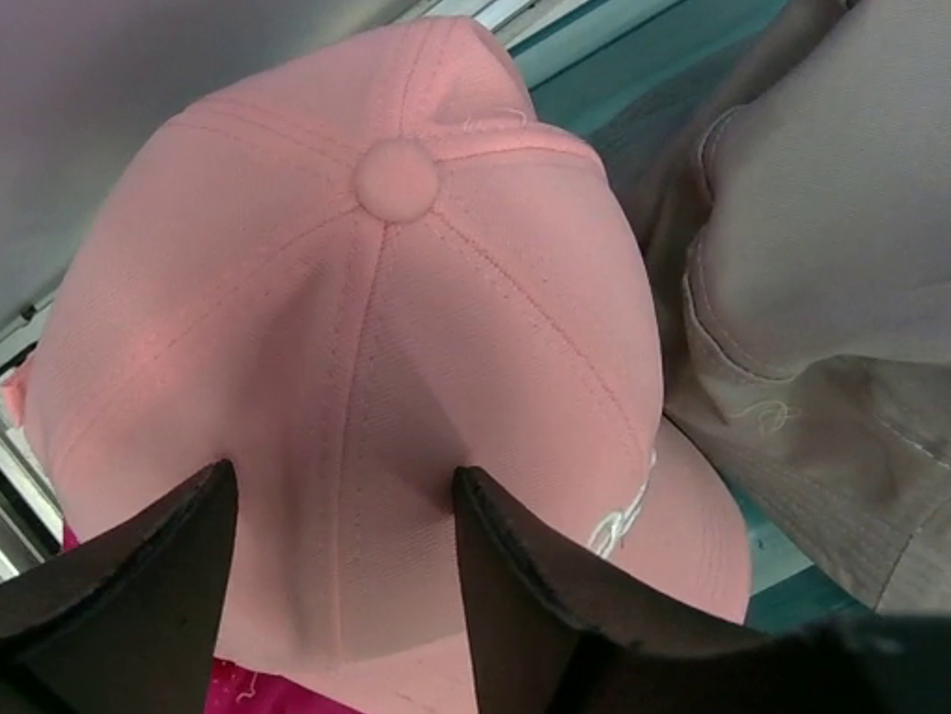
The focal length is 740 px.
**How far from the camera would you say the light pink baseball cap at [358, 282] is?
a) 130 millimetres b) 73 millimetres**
a

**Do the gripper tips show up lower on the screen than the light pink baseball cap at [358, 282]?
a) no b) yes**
b

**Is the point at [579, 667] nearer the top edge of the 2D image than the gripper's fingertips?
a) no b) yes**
a

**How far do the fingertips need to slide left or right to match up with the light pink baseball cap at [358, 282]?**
2 millimetres to the right

